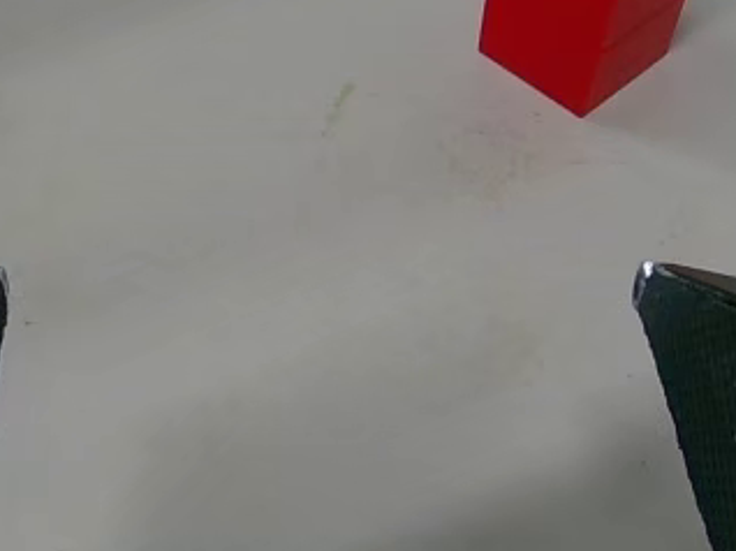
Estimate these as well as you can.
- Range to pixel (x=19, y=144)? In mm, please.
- The distance between the lens and pixel (x=19, y=144) is 189 millimetres.
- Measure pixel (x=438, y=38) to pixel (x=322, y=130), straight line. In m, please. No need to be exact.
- Pixel (x=322, y=130) lies at a distance from pixel (x=438, y=38) of about 0.04 metres.
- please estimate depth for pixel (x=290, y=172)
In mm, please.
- Seen from the camera, pixel (x=290, y=172) lies at a depth of 185 millimetres.
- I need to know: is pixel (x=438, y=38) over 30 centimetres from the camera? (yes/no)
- no
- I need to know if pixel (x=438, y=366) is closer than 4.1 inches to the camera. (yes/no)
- no
